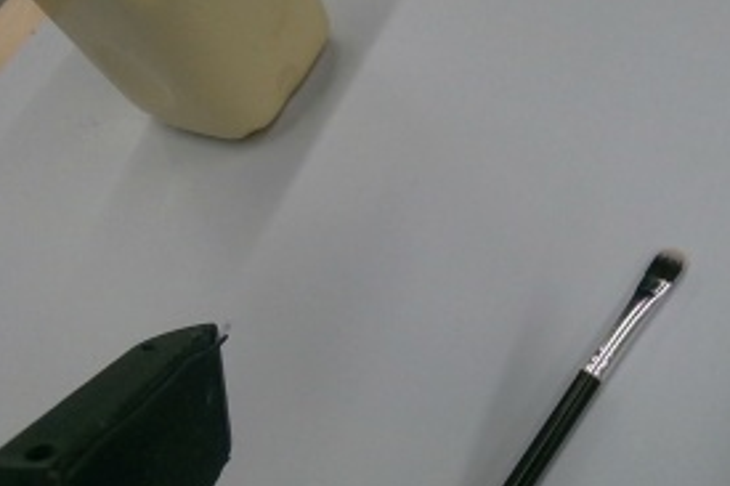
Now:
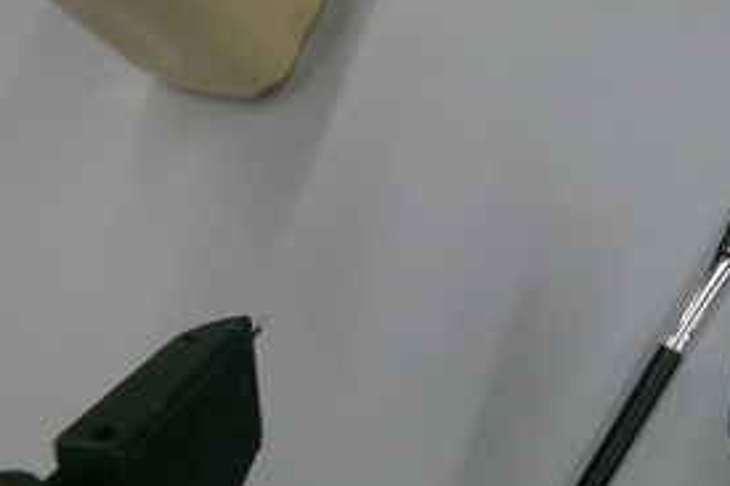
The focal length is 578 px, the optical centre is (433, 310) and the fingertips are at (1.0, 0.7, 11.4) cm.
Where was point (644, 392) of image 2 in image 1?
[563, 413]
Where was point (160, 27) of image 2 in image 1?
[159, 63]
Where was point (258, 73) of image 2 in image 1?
[244, 114]
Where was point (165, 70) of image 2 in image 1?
[161, 108]
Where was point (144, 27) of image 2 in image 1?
[145, 63]
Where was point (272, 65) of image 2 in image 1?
[257, 110]
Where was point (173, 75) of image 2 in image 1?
[168, 114]
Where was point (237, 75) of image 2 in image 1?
[224, 115]
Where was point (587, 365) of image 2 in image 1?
[514, 386]
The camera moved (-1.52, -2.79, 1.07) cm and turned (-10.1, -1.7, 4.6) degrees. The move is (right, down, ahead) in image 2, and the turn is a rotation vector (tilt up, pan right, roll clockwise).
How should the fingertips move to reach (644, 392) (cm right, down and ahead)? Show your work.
In image 1: (563, 413)
Lens distortion: small
Without the rotation = (563, 413) rotated by (10.1, 1.7, -4.6) degrees = (583, 299)
Shift in y = 299 − 392 = -93 px
Pixels from centre = 299 − 310 = -11 px
Depth = (focal length × move down − pixels from centre × move ahead) / shift = (578 × (-2.79) − (-11) × 1.07) / (-93) = (-1612.62 − (-11.77)) / (-93) = -1600.85 / (-93) = 17.2 cm
Right of the camera = (x − centre x) × depth / focal length = (644 − 433) × 17.2 / 578 = 6.3 cm
Down from the camera = (y − centre y) × depth / focal length = (392 − 310) × 17.2 / 578 = 2.4 cm
Offset = (right, down, depth) − fingertips = (6.3, 2.4, 17.2) − (1.0, 0.7, 11.4) = (5.3, 1.7, 5.8) cm
Between the fingers? no
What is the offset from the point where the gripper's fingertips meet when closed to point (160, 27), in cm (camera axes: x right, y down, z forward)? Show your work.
In image 1: (159, 63)
Lens distortion: small
Without the rotation = (159, 63) rotated by (10.1, 1.7, -4.6) degrees = (131, -39)
Shift in y = -39 − 27 = -66 px
Pixels from centre = -39 − 310 = -349 px
Depth = (focal length × move down − pixels from centre × move ahead) / shift = (578 × (-2.79) − (-349) × 1.07) / (-66) = (-1612.62 − (-373.43)) / (-66) = -1239.19 / (-66) = 18.8 cm
Right of the camera ≈ -9.0 cm
Down from the camera ≈ -9.3 cm
Offset = (right, down, depth) − fingertips = (-9.0, -9.3, 18.8) − (1.0, 0.7, 11.4) = (-10.0, -10.0, 7.4) cm
Between the fingers? no
